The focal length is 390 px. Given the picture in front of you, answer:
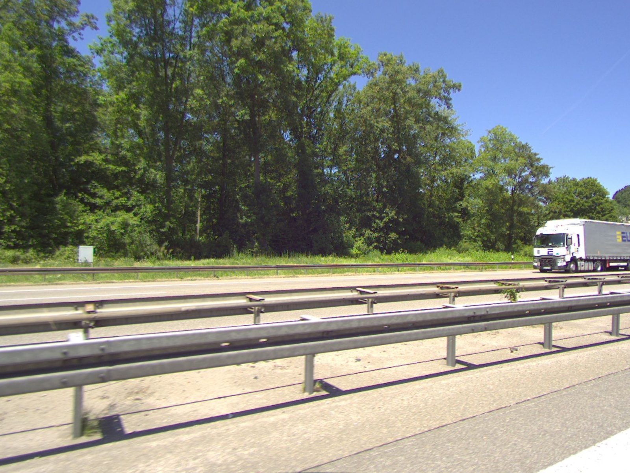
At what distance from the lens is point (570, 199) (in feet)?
238

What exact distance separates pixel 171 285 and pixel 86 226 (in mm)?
21999

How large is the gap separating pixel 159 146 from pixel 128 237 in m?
8.54

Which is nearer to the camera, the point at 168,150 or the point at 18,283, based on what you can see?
the point at 18,283

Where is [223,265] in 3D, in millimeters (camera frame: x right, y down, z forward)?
(-5237, 1595, 22336)

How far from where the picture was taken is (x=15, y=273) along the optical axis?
2077 centimetres

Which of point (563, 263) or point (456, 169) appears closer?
point (563, 263)

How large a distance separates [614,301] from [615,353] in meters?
1.16

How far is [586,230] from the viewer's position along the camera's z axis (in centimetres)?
3085

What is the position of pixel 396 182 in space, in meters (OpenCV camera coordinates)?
(9.92, -6.31, 47.20)

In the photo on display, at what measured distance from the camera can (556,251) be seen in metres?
30.1

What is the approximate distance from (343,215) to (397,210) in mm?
7131

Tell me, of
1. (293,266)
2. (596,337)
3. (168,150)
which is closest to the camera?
(596,337)

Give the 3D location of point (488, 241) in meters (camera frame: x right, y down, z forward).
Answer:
(24.85, 0.68, 55.22)

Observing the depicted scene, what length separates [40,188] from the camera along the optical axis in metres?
32.9

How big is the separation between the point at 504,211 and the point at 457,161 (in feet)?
33.3

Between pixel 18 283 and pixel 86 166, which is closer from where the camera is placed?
pixel 18 283

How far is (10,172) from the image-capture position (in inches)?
1133

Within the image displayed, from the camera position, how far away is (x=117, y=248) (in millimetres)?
33682

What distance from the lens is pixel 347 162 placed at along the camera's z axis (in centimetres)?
6595

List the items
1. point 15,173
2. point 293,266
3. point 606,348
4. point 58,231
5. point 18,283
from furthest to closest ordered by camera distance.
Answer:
point 58,231, point 15,173, point 293,266, point 18,283, point 606,348

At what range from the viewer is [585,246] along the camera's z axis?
30584 millimetres

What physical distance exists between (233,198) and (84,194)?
14.1 m
